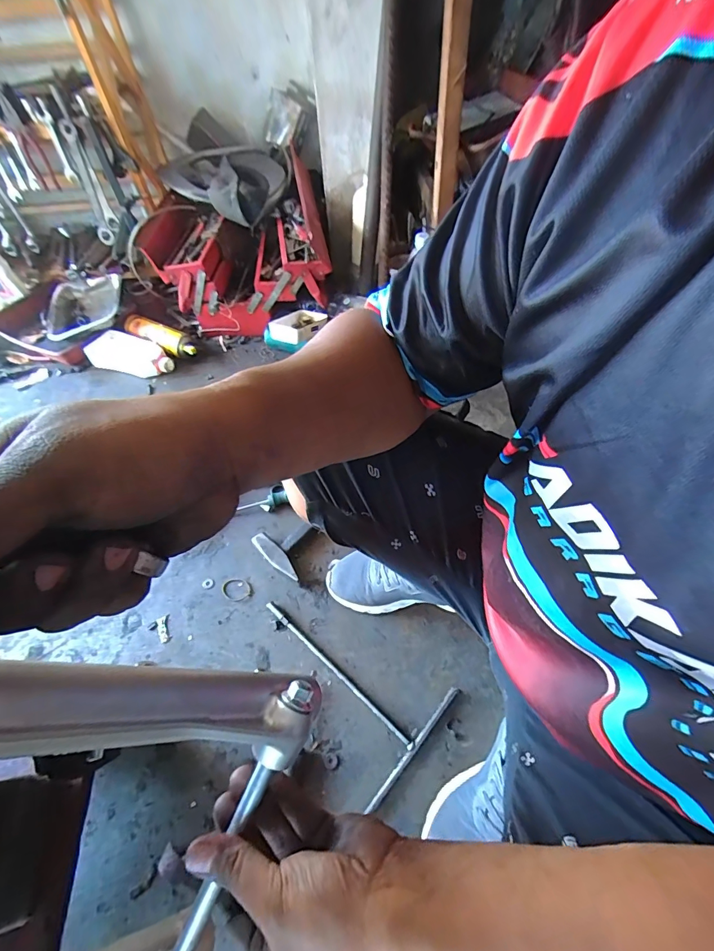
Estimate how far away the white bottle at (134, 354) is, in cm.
106.8
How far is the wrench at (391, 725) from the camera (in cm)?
62.9
